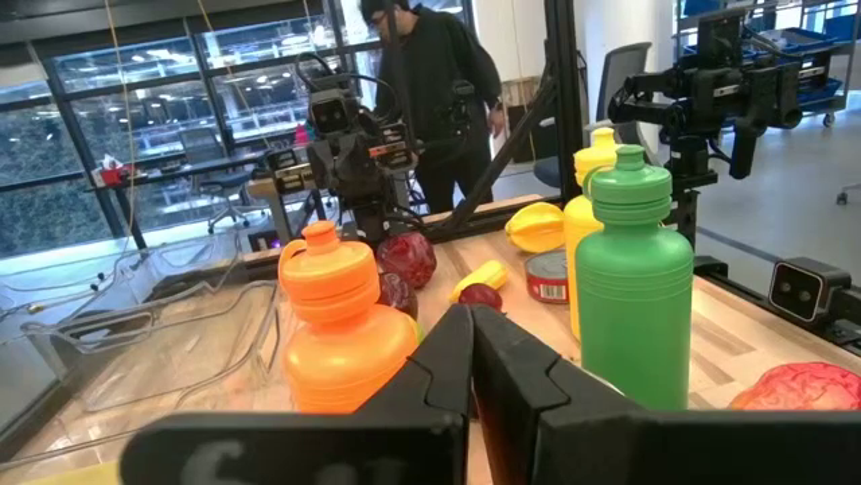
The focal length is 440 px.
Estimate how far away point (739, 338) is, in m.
0.382
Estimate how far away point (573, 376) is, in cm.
6.8
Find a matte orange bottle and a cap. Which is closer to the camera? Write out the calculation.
Matte orange bottle: pixel (354, 342), depth ~ 22.1 cm
Cap: pixel (593, 156), depth ~ 35.1 cm
Depths: 22.1 < 35.1
Answer: matte orange bottle
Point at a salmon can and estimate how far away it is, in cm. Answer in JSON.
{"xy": [545, 264], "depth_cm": 52.9}
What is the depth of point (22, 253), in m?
4.310
